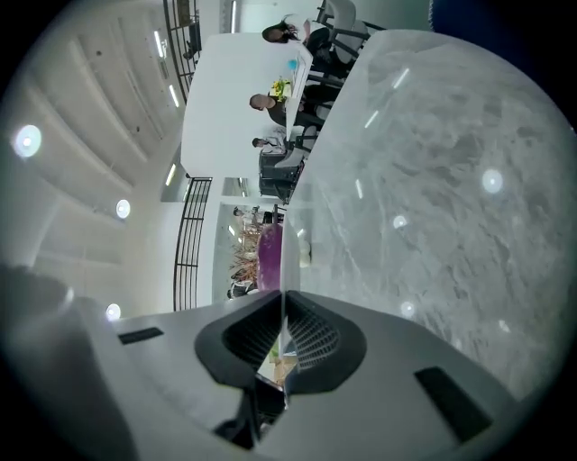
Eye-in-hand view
| nearer to lens (the spot at (391, 255) / the spot at (370, 192)) | the spot at (391, 255) |
| the spot at (316, 212) z-depth | 41.0 cm |
| the spot at (270, 156) z distance from camera | 277.2 cm |
| the spot at (275, 131) camera depth | 247.2 cm |
| which farther the spot at (308, 300) or the spot at (388, 213) | the spot at (388, 213) |
| the spot at (391, 255) distance from the spot at (370, 192) | 10.1 cm |
